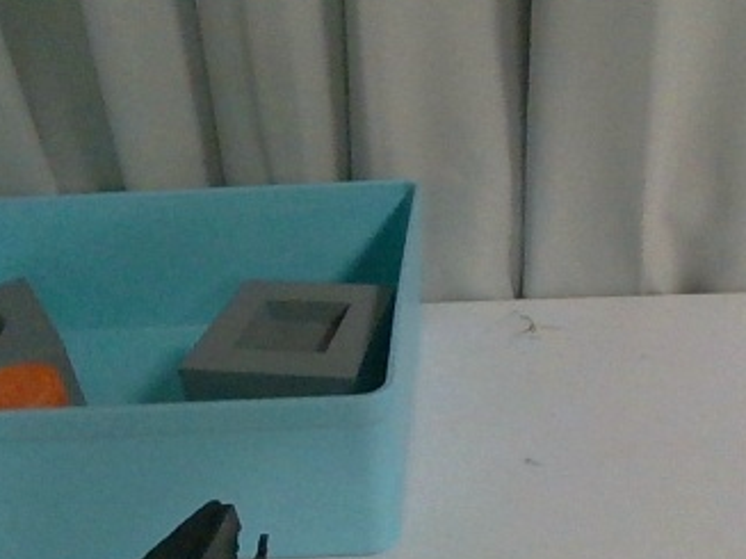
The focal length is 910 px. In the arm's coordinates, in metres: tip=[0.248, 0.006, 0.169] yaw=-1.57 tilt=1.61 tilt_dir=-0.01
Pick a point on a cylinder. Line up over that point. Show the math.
Cylinder: at (12, 391)
Where the gripper would land: below the image
Gap right in the image: about -0.249 m
Gap up in the image: about 0.292 m
Image right, in the arm's axes = (cos(yaw), sin(yaw)) = (cos(-1.57), sin(-1.57)) = (0.001, -1.000)
Image up, in the arm's axes = (-sin(yaw), cos(yaw)) = (1.000, 0.001)
Move = gap right * image right + gap up * image up = -0.249 * (0.001, -1.000) + 0.292 * (1.000, 0.001) = (0.292, 0.249) m
Target = tip + move = (0.248, 0.006) + (0.292, 0.249) = (0.540, 0.255) m
Distance to move = sqrt(0.292^2 + 0.249^2) = 0.384 m
Lined up before moving (within 0.02 m)? 0.384 >= 0.02, so no
